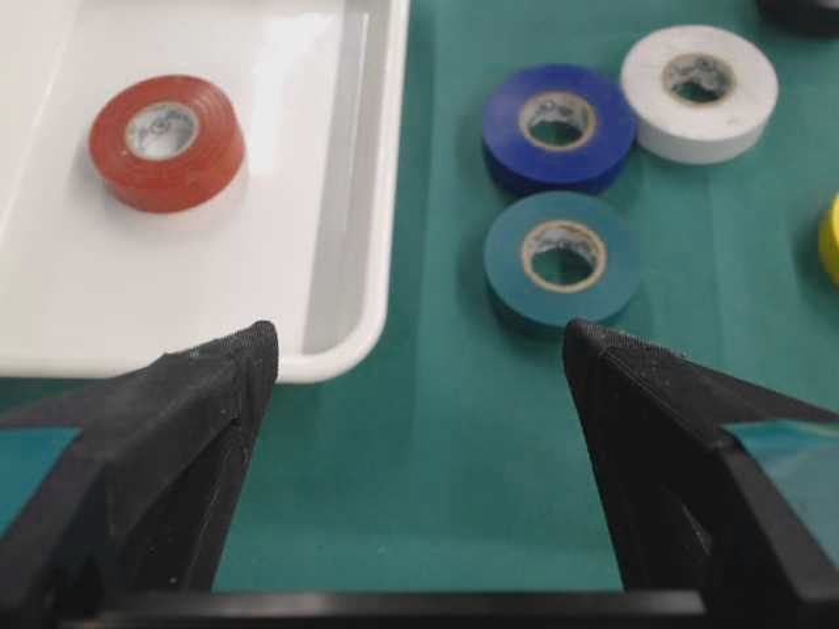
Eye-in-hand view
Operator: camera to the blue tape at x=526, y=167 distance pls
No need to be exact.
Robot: Approximately 0.40 metres
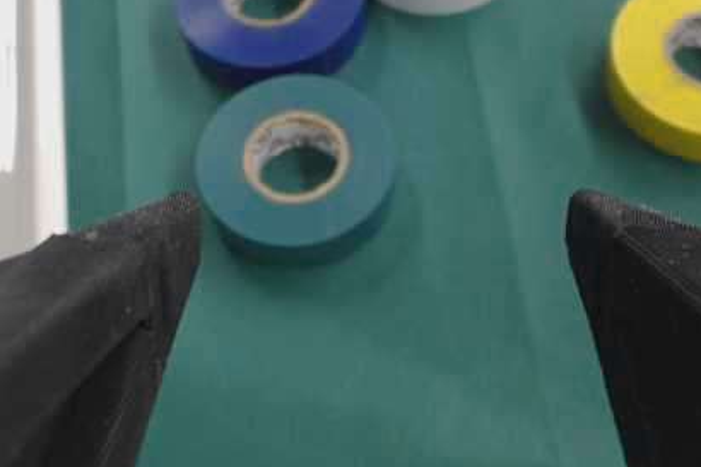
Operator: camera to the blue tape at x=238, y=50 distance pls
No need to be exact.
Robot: Approximately 0.41 metres
